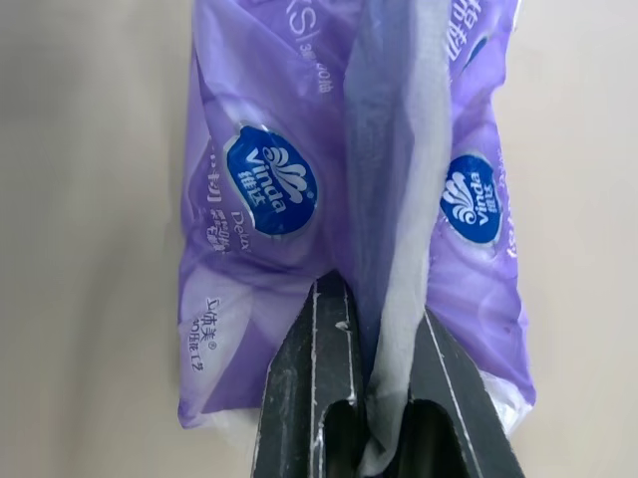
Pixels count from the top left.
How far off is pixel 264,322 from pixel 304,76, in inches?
My estimate is 2.6 in.
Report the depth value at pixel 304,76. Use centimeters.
I'd estimate 10.6 cm.
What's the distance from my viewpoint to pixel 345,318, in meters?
Depth: 0.068 m.
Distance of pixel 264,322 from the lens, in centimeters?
10.1 cm.
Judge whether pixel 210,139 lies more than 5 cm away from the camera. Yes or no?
yes
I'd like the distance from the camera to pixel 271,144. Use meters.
Depth: 0.106 m.
